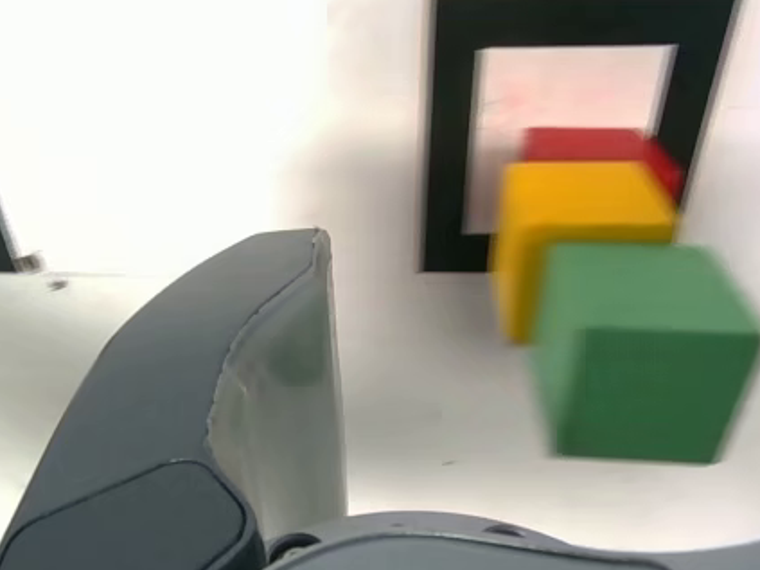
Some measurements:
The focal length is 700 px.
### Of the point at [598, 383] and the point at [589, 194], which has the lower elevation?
the point at [589, 194]

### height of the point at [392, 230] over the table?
0.000 m

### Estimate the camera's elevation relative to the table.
0.245 m

